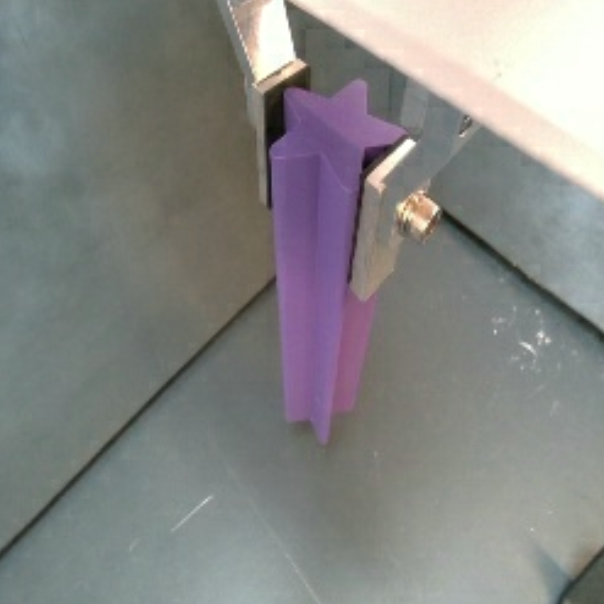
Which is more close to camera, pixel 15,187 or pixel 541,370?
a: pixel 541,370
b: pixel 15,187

b

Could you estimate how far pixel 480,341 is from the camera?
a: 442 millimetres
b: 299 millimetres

b

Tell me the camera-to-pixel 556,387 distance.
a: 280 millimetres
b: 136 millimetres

a

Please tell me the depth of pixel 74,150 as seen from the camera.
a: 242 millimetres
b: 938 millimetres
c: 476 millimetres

a

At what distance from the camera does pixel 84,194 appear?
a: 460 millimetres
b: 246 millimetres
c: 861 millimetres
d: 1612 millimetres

b

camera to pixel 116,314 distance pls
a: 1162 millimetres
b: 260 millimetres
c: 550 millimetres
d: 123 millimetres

b

